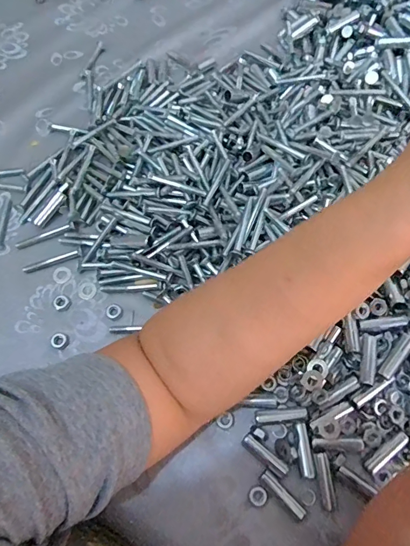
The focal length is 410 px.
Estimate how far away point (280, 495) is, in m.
0.299
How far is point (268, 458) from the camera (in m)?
0.310
